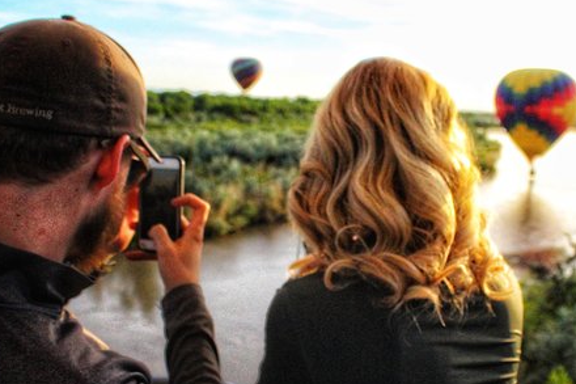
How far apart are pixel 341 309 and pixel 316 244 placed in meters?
0.26

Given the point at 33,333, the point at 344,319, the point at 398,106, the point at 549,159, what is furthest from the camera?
the point at 549,159

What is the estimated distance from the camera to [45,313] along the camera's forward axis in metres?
1.04

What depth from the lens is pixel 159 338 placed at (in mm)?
5591

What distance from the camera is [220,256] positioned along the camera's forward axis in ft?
29.2

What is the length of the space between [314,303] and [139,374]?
0.45 meters

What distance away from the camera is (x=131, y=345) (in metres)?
5.46

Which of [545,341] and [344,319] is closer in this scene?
[344,319]

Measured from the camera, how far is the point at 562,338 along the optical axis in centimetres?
525

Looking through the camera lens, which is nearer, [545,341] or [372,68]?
[372,68]

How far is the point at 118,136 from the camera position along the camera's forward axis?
114 cm

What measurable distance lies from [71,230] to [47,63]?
0.26 meters

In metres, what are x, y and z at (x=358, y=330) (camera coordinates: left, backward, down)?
(-0.15, -1.44, 0.29)

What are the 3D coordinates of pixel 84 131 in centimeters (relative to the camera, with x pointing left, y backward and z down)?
(31, -110, -9)

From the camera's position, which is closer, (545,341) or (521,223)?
(545,341)

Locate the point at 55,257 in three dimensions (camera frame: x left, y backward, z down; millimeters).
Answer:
(363, -1118, 103)

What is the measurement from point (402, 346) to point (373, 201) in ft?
1.19

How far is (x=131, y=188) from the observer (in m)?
1.24

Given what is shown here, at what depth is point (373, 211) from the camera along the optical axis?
159 centimetres

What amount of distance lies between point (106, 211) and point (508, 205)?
1394 centimetres

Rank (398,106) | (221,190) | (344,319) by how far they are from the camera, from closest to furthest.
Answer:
1. (344,319)
2. (398,106)
3. (221,190)

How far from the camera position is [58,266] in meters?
1.05

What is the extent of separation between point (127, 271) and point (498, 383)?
6.46 metres
